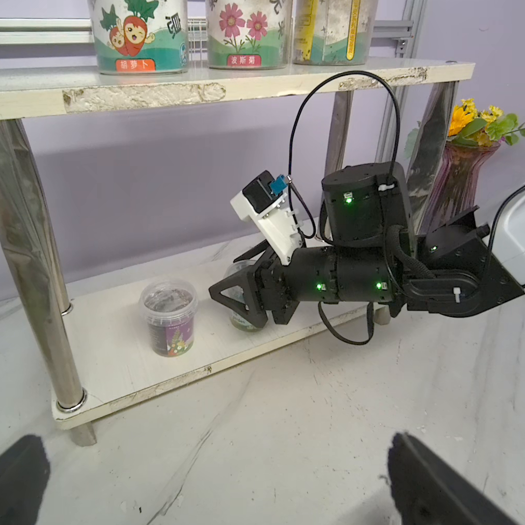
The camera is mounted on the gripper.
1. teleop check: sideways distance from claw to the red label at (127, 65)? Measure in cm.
7.6 centimeters to the left
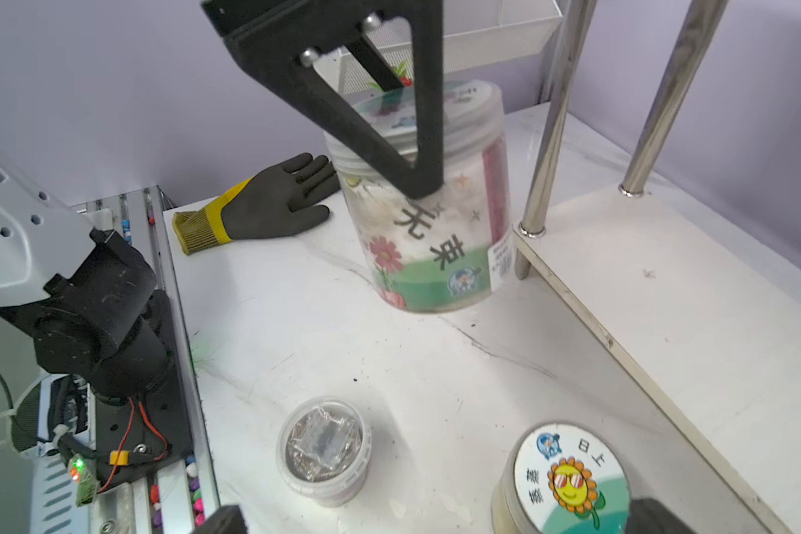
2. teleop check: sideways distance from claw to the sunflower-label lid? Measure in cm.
8.9 centimeters to the right
